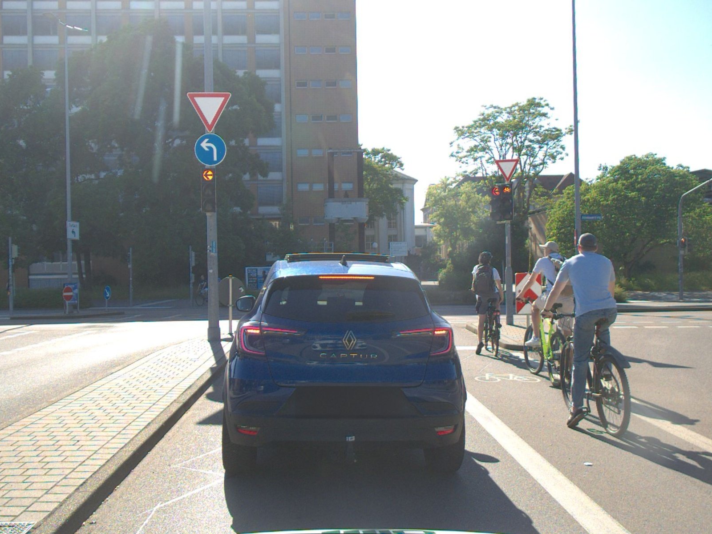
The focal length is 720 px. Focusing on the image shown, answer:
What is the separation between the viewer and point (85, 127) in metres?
49.2

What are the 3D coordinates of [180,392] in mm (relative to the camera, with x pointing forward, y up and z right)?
(7974, -1334, -1957)

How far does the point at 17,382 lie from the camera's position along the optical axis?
9.75 m

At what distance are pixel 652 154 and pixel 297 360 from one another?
48.3 meters

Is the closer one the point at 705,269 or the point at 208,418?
the point at 208,418

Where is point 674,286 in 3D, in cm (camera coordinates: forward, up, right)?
(4470, -117, 1963)

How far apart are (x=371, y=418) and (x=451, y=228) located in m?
72.6

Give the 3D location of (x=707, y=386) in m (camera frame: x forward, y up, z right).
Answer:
(9.31, -1.47, 4.50)

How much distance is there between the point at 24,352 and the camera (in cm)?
1393

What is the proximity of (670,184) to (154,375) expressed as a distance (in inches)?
1546

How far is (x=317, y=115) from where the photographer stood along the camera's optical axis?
79616mm

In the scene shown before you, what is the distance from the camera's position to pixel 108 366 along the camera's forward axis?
36.3ft

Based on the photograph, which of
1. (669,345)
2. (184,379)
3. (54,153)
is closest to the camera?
(184,379)

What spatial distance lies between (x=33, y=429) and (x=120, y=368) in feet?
12.2

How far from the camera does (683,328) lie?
16362 mm

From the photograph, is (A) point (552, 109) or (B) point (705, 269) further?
(A) point (552, 109)

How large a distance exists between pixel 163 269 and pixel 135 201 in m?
13.3

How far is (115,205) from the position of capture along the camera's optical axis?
159 feet

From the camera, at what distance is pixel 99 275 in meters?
64.6

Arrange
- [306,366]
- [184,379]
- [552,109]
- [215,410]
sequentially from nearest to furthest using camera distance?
[306,366] < [215,410] < [184,379] < [552,109]

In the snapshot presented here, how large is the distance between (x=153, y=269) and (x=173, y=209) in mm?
4361

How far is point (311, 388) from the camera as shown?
4840mm

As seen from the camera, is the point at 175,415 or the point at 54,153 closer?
the point at 175,415
